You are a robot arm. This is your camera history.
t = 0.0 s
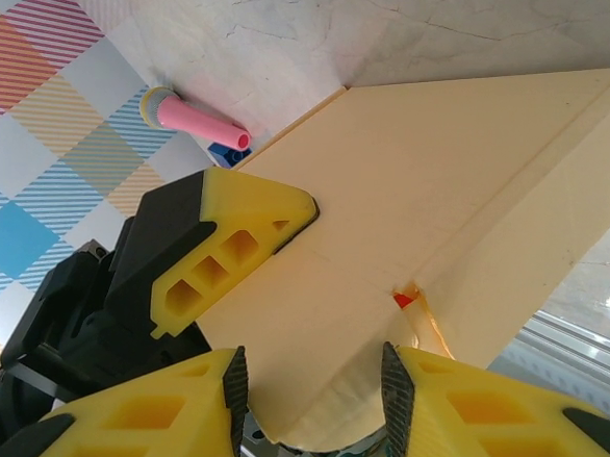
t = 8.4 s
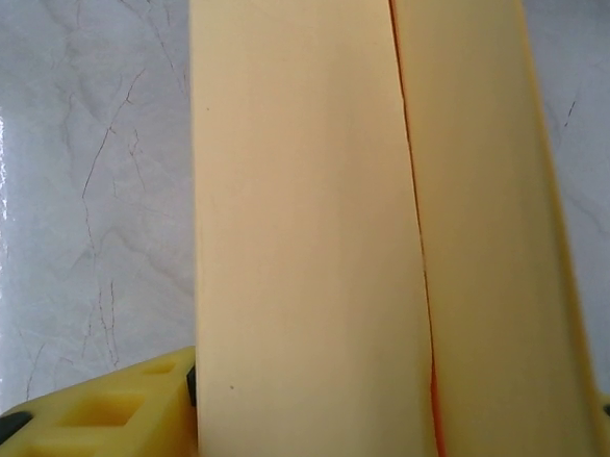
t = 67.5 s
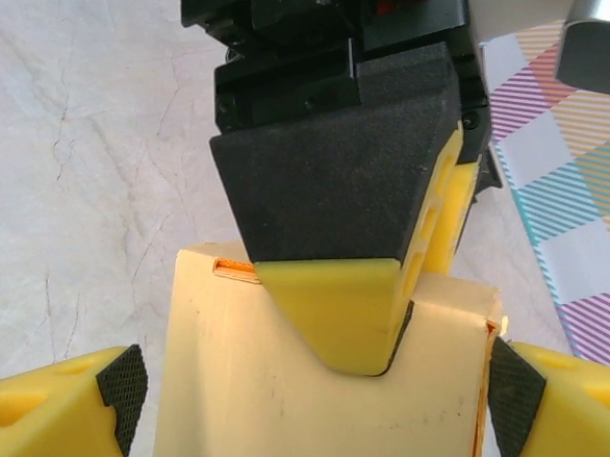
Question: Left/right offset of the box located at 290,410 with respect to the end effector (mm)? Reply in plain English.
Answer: Close to 6 millimetres left.

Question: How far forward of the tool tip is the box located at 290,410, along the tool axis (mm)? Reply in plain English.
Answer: About 11 millimetres along the axis.

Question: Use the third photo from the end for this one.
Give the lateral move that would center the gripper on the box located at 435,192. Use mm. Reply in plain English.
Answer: That's 37 millimetres right.

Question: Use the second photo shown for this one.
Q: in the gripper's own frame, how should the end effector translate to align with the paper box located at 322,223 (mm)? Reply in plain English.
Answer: Jog 1 millimetre right and 38 millimetres up.

